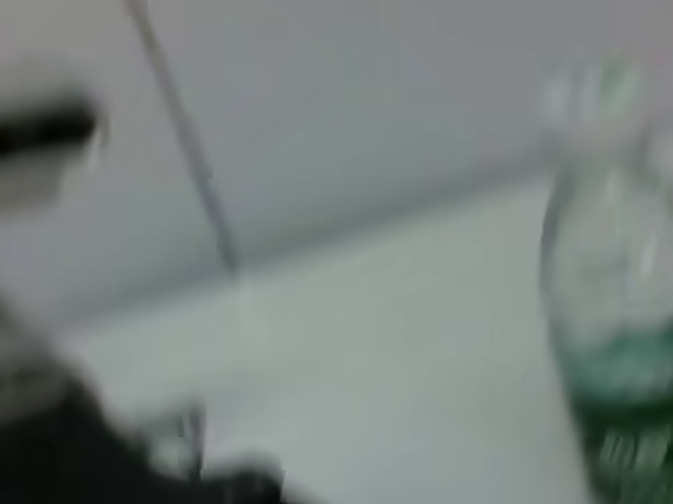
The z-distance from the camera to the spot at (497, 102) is 817mm.
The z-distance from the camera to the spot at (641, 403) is 384mm.
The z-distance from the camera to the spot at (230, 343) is 704mm.
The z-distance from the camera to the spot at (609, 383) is 385mm.
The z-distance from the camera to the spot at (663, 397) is 381mm.
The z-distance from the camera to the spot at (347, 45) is 794mm.
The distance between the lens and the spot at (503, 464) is 511mm.
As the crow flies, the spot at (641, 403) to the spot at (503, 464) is 136mm.
